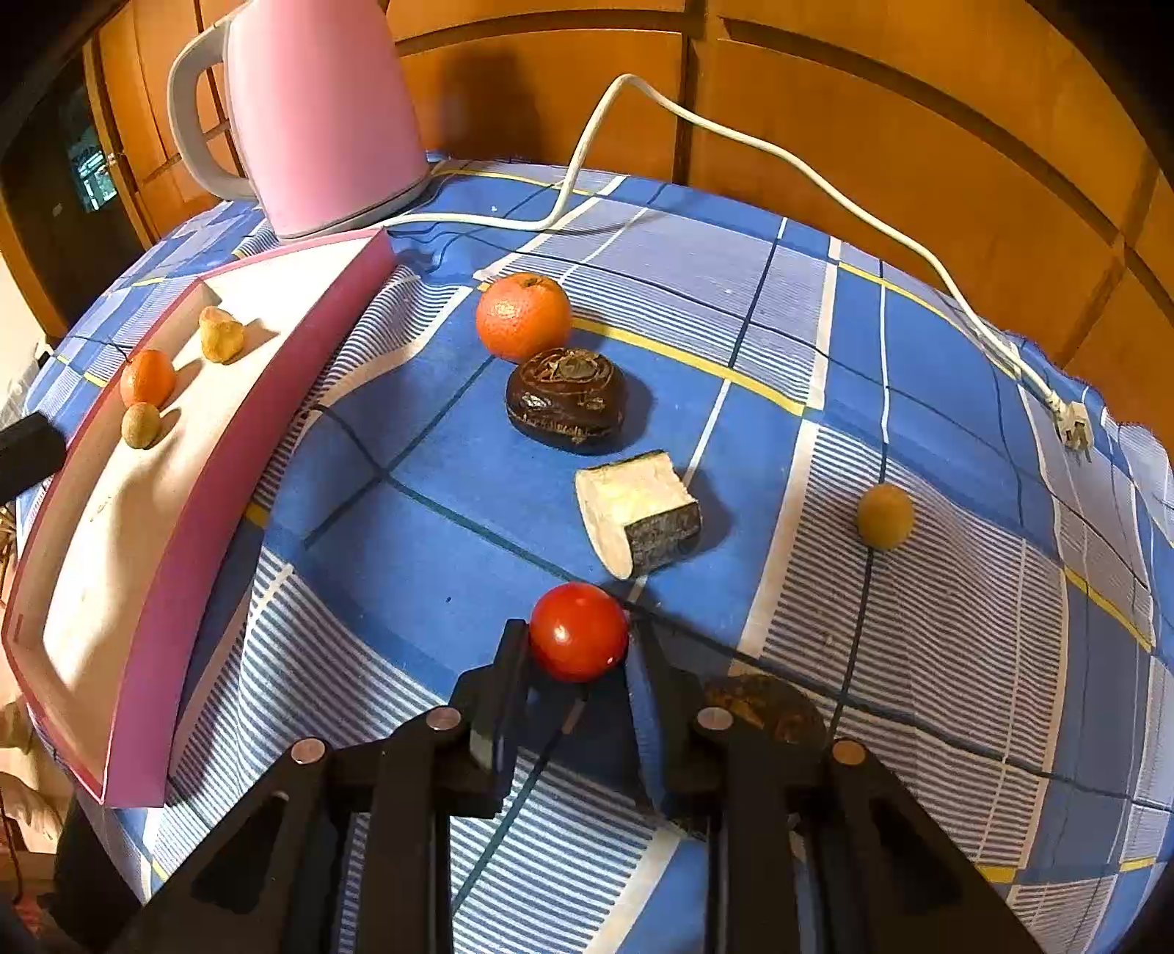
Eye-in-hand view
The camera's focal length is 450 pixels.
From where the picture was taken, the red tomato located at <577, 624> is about 11.0 centimetres away.
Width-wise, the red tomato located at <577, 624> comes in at 2.5 centimetres.
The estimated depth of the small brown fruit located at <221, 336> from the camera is 17.3 centimetres.
